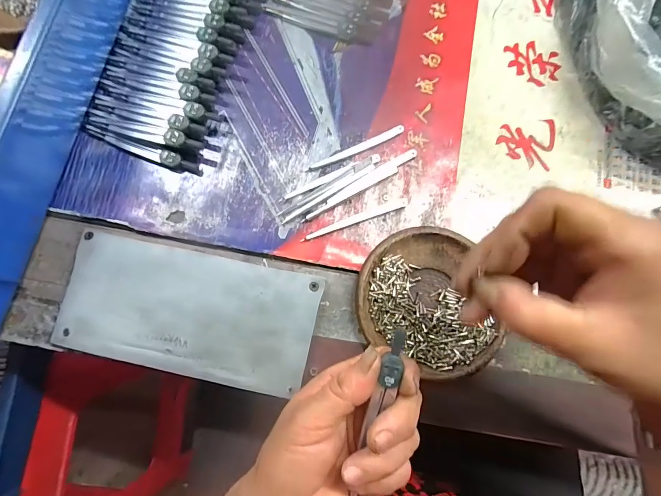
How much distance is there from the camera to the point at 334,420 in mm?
192

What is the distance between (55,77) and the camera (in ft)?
0.890

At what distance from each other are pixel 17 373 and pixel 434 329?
0.428 metres

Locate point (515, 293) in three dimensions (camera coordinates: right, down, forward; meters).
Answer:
(0.086, 0.021, 0.161)

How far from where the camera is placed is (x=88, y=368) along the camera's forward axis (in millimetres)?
521

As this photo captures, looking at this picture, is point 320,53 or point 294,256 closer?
point 294,256

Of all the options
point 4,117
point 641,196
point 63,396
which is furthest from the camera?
point 63,396

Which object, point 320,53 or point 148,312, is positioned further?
point 320,53

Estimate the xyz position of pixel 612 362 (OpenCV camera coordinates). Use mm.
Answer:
(115, 47, 141)

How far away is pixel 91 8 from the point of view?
0.295 metres

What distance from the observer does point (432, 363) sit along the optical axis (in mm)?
264

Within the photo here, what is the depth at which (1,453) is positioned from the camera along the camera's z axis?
1.170ft

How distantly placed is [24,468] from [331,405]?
453 mm

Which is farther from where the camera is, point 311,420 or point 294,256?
point 294,256

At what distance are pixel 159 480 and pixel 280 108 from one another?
0.709 metres

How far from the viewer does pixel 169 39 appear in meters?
0.329

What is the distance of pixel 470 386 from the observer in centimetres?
27.8

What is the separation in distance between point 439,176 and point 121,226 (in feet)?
0.905

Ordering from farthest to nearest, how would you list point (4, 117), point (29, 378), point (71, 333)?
point (29, 378) → point (71, 333) → point (4, 117)

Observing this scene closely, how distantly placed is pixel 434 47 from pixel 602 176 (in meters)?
0.191

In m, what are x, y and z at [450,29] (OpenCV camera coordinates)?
(0.114, -0.208, 0.331)

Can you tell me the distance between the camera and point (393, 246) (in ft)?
0.904

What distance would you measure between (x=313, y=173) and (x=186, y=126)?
0.372 feet
